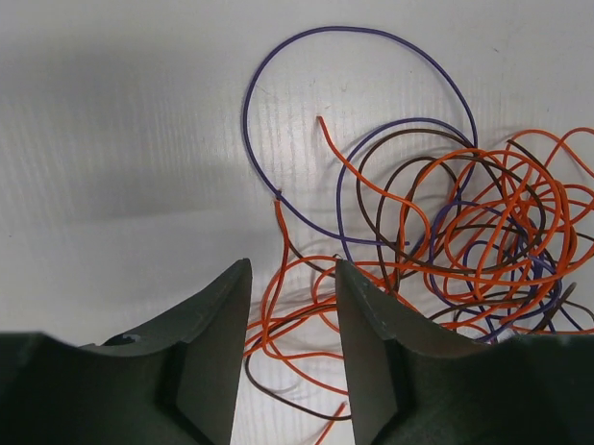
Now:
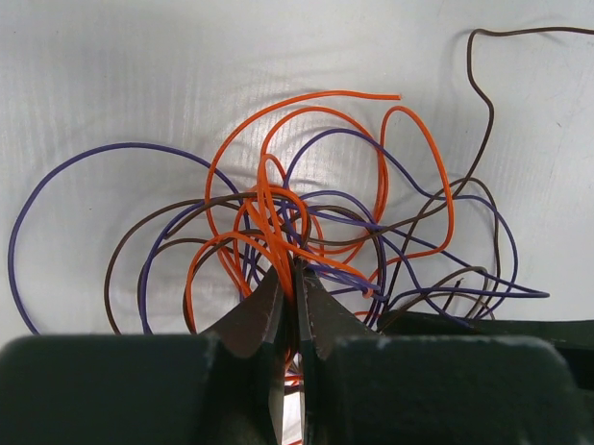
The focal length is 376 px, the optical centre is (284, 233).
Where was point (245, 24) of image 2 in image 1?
[122, 23]
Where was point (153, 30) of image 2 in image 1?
[29, 49]
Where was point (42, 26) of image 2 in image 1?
out of view
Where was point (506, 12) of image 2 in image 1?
out of view
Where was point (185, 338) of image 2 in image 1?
on the gripper
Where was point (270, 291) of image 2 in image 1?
on the gripper
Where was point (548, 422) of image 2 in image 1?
on the gripper
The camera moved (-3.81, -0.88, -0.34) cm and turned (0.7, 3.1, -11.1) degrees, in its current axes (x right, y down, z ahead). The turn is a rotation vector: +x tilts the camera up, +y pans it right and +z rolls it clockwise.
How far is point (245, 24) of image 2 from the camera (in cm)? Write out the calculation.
Match in image 1: (122, 23)
Lens distortion: small
Without the rotation = (122, 23) rotated by (-0.7, -3.1, 11.1) degrees = (143, -5)
Parallax in x = 143 − 245 = -102 px
Pixels from centre = 143 − 284 = -141 px
Depth = (focal length × move right − pixels from centre × move ahead) ÷ parallax = (376 × (-3.81) − (-141) × (-0.34)) ÷ (-102) = (-1432.56 − 47.94) ÷ (-102) = -1480.5 ÷ (-102) = 14.5 cm
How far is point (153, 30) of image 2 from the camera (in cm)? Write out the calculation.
Match in image 1: (29, 49)
Lens distortion: small
Without the rotation = (29, 49) rotated by (-0.7, -3.1, 11.1) degrees = (42, -1)
Parallax in x = 42 − 153 = -111 px
Pixels from centre = 42 − 284 = -242 px
Depth = (focal length × move right − pixels from centre × move ahead) ÷ parallax = (376 × (-3.81) − (-242) × (-0.34)) ÷ (-111) = (-1432.56 − 82.28) ÷ (-111) = -1514.84 ÷ (-111) = 13.6 cm
